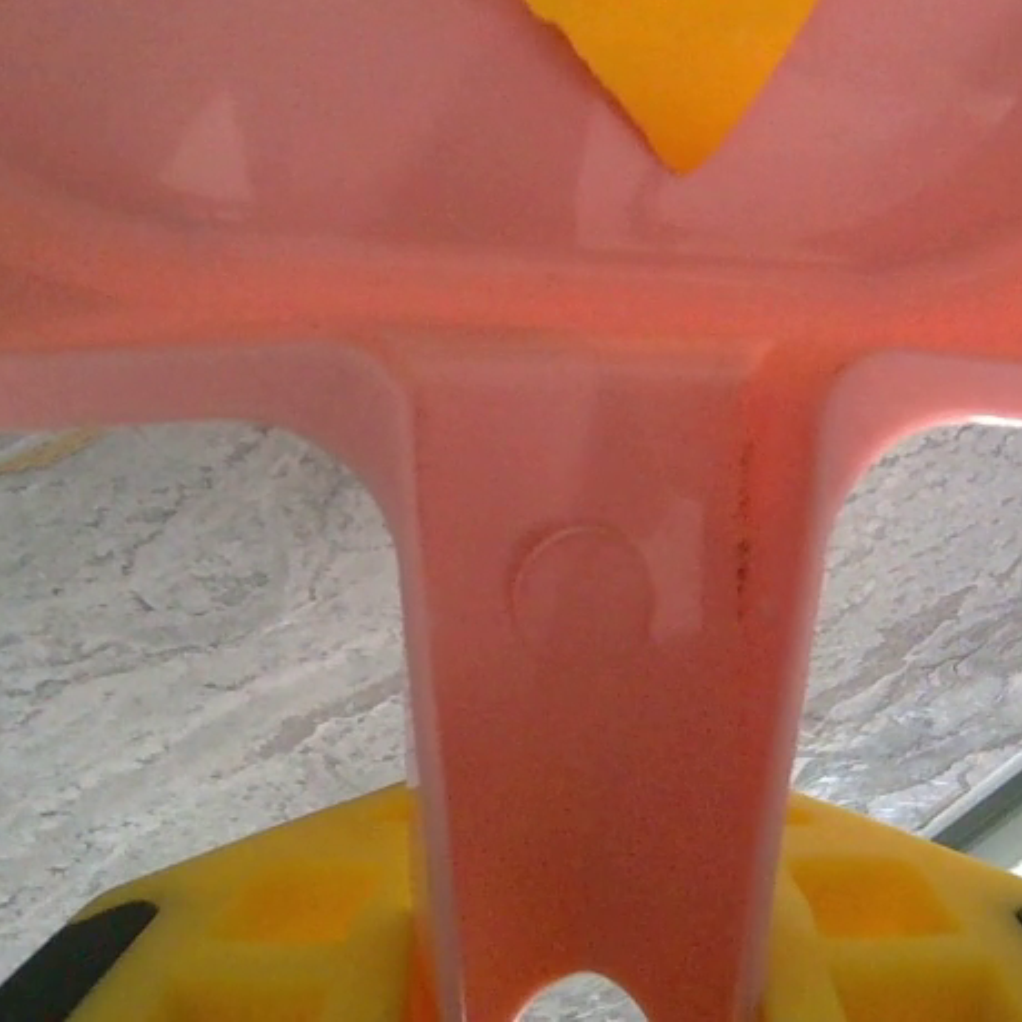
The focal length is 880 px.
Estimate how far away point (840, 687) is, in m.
0.156
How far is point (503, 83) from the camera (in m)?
0.081
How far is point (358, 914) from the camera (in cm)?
6.2
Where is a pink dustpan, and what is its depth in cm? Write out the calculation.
Position in the image: (321, 194)
Endpoints: (559, 38), (559, 976)
Apparent size = 976 - 38 = 938 px
Real size: about 7.9 cm
Distance from the camera = focal length * real size / apparent size = 880 * 7.9 / 938 = 7.4 cm
